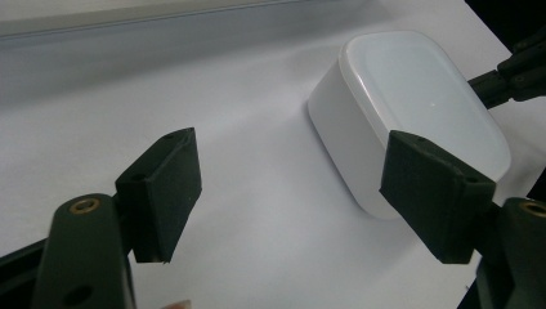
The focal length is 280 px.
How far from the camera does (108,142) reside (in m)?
0.158

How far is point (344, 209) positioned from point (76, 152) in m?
0.171

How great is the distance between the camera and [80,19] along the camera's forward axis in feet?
0.559

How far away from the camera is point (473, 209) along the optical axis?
7.4cm

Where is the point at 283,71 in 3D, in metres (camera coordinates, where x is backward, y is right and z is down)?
(-0.236, 0.009, -0.070)

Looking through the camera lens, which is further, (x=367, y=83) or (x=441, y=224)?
(x=367, y=83)

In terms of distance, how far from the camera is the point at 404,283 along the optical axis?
19.6 centimetres

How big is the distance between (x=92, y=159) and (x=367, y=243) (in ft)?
0.597

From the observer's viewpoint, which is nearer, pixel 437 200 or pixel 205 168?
pixel 437 200

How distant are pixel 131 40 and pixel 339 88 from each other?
0.474 ft

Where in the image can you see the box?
(412, 110)

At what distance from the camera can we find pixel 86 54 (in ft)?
0.571

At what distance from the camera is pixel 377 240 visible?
202 mm

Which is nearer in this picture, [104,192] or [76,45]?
[104,192]

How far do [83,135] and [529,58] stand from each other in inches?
12.35

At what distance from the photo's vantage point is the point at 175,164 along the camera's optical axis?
84 millimetres

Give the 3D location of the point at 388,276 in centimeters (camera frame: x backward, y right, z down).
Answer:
(-19.3, 8.0, 8.4)

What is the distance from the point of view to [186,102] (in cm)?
18.8
